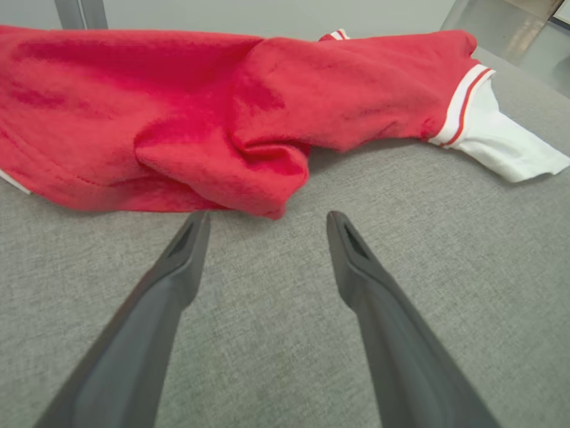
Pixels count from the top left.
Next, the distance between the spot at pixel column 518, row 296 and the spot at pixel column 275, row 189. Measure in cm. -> The distance is about 15.4cm.
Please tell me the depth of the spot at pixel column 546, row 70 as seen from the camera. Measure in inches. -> Maybe 79.0in.
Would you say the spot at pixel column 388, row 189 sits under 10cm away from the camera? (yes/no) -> no
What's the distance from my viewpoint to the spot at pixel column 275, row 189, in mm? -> The camera is 126mm from the spot at pixel column 275, row 189.
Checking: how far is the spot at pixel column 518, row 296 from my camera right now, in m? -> Depth: 0.172m.
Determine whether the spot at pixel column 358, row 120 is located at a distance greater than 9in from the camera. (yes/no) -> no
